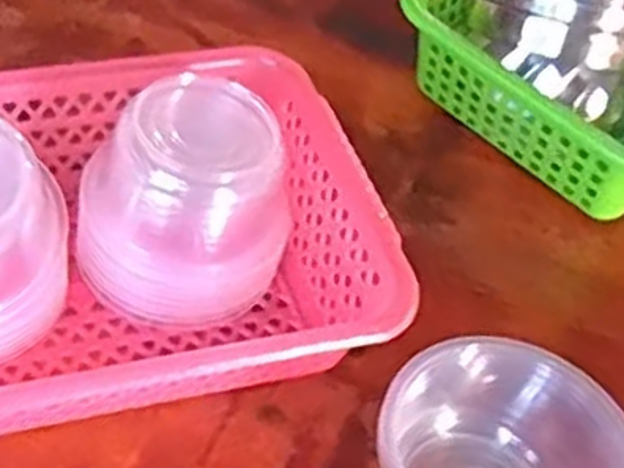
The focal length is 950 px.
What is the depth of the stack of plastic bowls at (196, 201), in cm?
51.5
